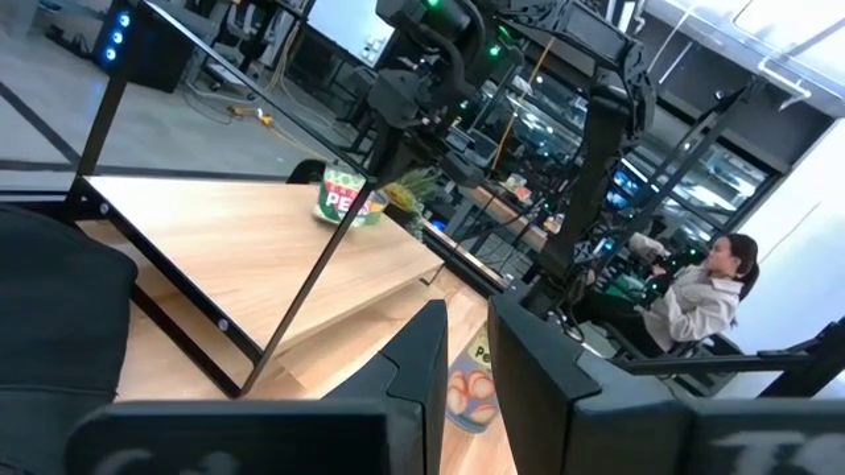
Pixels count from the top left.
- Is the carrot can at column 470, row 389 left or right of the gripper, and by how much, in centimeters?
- Looks like 3.1 cm right.
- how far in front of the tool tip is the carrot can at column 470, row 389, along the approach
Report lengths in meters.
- 0.236 m from the fingertips.
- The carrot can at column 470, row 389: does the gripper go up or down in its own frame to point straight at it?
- It's down in the gripper's frame.
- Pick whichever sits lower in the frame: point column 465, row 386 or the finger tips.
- Point column 465, row 386 is lower in the frame.
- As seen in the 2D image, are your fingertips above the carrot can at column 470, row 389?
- Yes.
